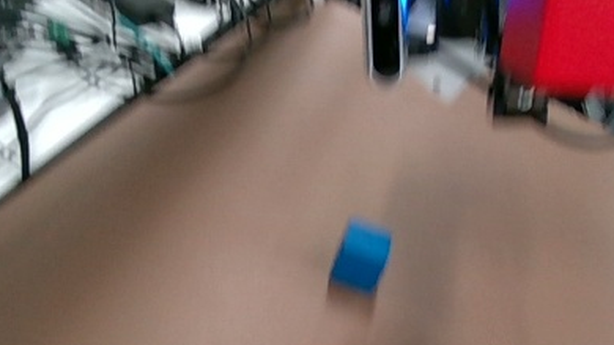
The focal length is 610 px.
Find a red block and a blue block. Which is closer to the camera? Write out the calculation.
Red block: at (592, 11), depth ≈ 22.9 cm
Blue block: at (366, 248), depth ≈ 62.5 cm
Comparison: 22.9 < 62.5
Closer: red block
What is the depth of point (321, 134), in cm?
87.1
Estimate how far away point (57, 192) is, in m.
0.60
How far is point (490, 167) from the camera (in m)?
0.98
